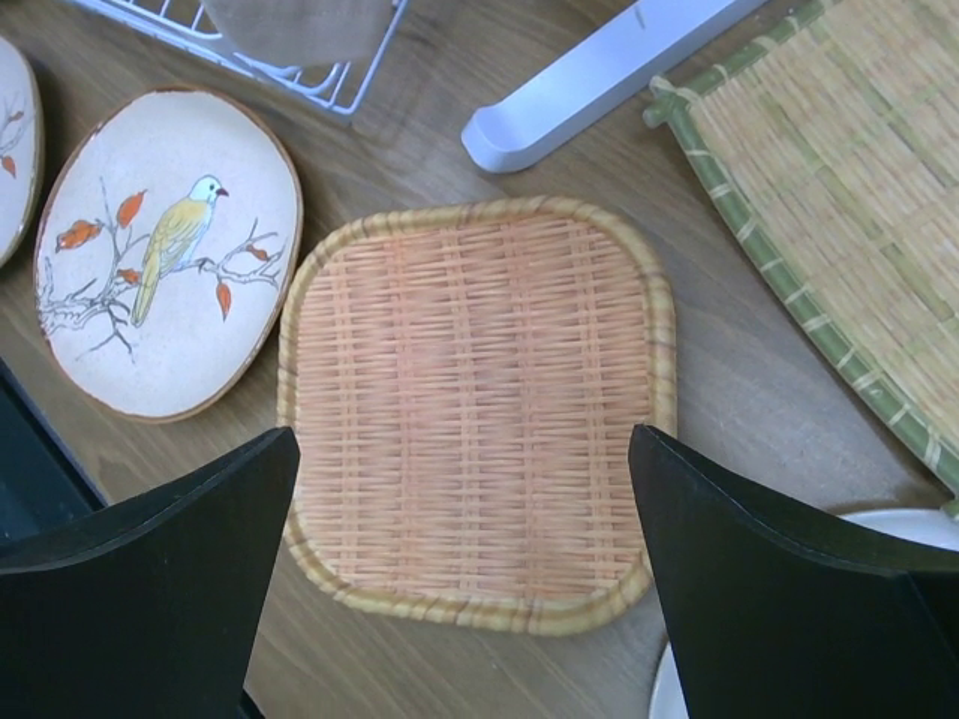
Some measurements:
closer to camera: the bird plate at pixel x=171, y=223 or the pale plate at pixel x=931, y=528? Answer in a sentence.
Weighing the bird plate at pixel x=171, y=223 against the pale plate at pixel x=931, y=528 for camera distance, the nearer is the pale plate.

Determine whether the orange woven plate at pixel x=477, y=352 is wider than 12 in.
no

